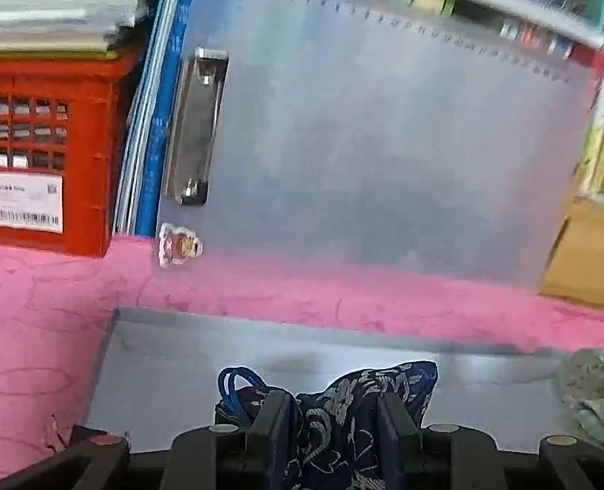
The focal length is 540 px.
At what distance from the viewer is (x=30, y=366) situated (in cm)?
26.9

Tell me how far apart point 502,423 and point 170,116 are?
0.285 metres

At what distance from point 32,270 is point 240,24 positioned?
21.7 cm

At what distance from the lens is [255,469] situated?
9.1cm

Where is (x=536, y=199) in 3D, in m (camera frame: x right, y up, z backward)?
(0.195, 0.040, -0.419)

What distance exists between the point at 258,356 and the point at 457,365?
12.6 centimetres

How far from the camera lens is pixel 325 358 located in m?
0.306

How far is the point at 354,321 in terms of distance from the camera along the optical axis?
1.213ft

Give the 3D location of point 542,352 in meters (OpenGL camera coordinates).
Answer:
(0.166, -0.073, -0.341)

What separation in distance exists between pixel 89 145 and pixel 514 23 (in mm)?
339

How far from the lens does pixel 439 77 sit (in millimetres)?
368

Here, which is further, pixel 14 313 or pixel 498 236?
pixel 498 236

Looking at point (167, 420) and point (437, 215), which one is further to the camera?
point (437, 215)

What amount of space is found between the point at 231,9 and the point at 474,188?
0.748 feet

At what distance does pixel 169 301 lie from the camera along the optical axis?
352 mm

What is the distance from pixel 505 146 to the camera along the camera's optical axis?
1.302ft

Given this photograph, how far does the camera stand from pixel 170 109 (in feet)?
1.085

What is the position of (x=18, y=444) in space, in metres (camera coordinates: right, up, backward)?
(-0.141, -0.095, -0.224)

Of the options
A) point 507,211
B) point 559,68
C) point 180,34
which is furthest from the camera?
point 507,211

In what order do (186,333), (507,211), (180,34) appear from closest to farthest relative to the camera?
(186,333), (180,34), (507,211)

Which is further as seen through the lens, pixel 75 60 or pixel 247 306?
pixel 247 306

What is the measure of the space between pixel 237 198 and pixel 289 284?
0.073 metres

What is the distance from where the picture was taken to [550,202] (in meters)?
0.421
